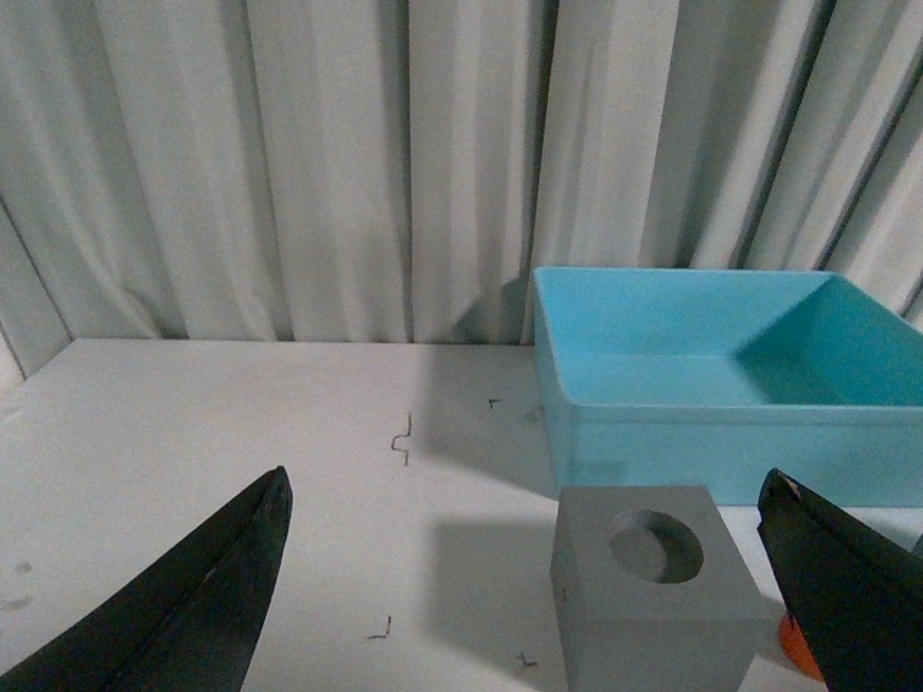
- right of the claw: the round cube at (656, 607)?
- yes
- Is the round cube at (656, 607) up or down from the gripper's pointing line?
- down
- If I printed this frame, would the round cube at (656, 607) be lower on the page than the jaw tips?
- yes
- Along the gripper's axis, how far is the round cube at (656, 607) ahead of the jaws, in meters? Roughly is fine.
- roughly 0.10 meters
